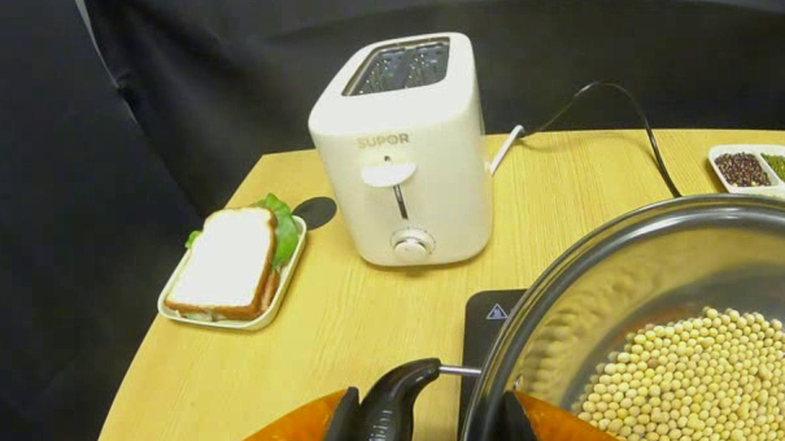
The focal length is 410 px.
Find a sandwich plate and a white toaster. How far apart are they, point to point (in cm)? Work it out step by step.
Sandwich plate: pixel (184, 319), depth ≈ 30.1 cm
White toaster: pixel (398, 108), depth ≈ 25.4 cm
Offset in the image plane ≈ 26.6 cm
Depth offset = 30.1 - 25.4 = 4.7 cm
Distance = sqrt(offset in the image plane^2 + depth offset^2) = sqrt(26.6^2 + 4.7^2) = 27.0 cm
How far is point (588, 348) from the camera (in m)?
0.188
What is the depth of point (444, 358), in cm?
27.5
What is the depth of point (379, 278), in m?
0.343
